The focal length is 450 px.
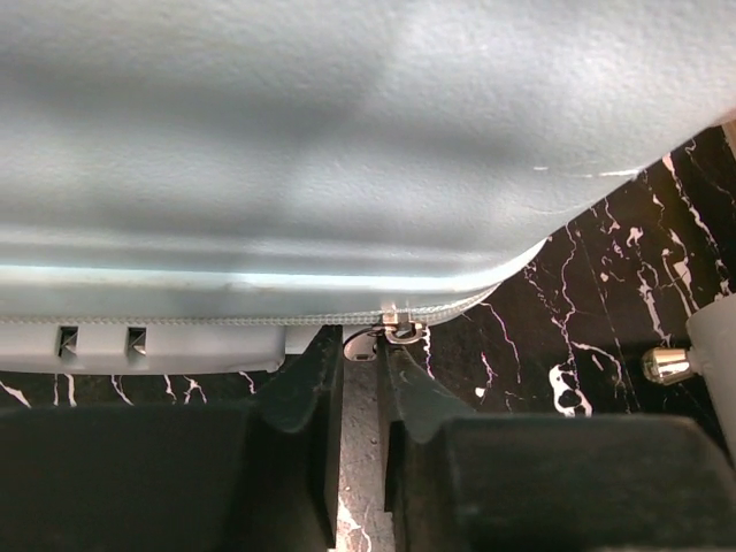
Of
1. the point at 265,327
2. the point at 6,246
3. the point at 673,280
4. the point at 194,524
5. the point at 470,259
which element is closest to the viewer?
the point at 194,524

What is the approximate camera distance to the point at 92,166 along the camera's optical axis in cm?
6.1

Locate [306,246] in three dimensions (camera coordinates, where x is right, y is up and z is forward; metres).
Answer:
(-0.012, 0.006, 0.084)

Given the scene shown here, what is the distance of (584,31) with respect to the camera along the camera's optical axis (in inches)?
1.94

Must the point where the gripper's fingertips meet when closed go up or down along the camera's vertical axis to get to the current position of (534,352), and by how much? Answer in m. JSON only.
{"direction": "down", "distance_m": 0.026}

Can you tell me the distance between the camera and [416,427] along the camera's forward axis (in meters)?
0.065

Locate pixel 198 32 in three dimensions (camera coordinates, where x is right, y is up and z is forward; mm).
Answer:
(-18, 25, 45)

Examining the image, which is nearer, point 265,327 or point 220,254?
point 220,254

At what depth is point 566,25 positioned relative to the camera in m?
0.048

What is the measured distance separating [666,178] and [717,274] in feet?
0.291

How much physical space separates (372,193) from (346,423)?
0.597ft

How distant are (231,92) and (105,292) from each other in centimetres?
5.9

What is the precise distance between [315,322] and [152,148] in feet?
0.205

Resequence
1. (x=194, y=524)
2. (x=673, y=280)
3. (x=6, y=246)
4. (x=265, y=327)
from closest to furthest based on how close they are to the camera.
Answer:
(x=194, y=524) < (x=6, y=246) < (x=265, y=327) < (x=673, y=280)

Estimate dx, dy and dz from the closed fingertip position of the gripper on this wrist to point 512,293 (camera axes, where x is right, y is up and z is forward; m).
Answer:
(0.094, 0.011, 0.139)

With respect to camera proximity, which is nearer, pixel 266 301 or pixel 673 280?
pixel 266 301

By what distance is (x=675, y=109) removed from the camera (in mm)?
60

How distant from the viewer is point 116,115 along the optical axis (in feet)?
0.176

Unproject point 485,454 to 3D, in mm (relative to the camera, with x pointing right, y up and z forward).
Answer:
(9, -14, 35)

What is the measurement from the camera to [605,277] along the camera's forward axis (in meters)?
0.318

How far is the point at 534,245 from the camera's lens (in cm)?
9.7

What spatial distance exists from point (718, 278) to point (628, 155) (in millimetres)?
374

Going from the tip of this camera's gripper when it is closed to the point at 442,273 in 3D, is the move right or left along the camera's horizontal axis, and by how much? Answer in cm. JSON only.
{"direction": "right", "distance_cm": 1.8}

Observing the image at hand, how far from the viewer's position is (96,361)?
13.0cm

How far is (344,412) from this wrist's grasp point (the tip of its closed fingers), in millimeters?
97

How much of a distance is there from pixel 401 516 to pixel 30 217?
0.244 feet

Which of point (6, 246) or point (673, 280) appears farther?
point (673, 280)
